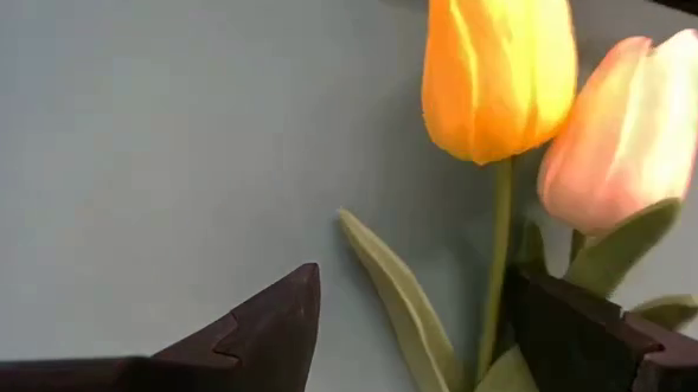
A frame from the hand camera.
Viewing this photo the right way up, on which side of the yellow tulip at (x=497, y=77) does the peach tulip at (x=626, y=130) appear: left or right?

Right

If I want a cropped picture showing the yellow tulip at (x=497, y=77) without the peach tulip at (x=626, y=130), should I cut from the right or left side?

Right

